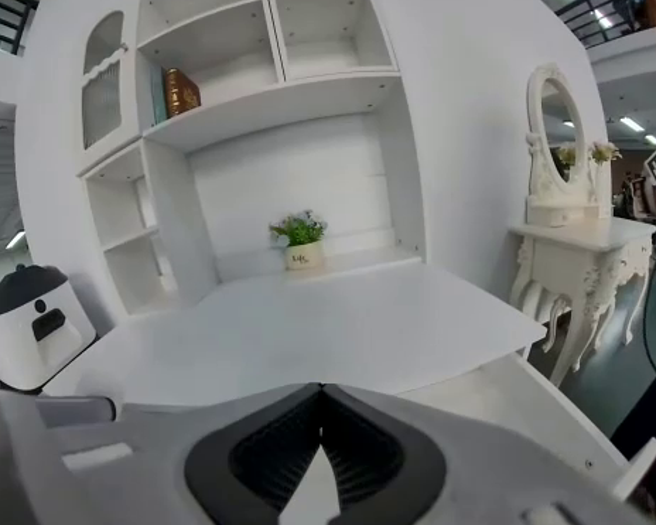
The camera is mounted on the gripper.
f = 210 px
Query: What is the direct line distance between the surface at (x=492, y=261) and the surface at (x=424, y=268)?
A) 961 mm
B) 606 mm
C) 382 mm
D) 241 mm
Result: B)
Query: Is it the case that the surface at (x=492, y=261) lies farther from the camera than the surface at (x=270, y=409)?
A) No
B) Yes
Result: B)
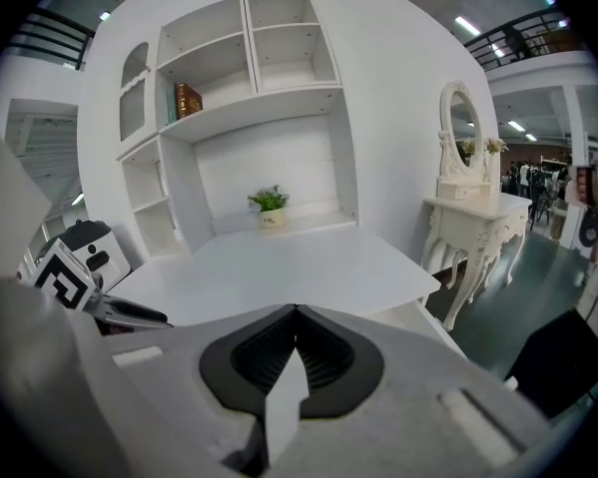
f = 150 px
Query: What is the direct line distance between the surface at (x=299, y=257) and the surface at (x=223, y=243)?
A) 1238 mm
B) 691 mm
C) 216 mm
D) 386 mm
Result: D)
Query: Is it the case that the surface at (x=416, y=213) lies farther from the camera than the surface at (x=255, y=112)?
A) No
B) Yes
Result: B)
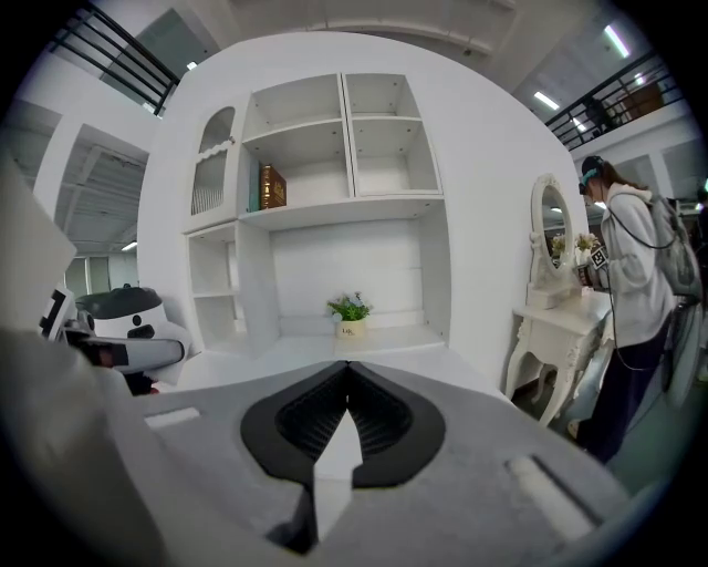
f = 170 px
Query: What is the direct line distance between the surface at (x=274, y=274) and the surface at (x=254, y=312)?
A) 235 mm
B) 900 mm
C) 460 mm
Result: A)
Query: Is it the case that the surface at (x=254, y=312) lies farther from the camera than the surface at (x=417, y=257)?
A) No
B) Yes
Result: A)
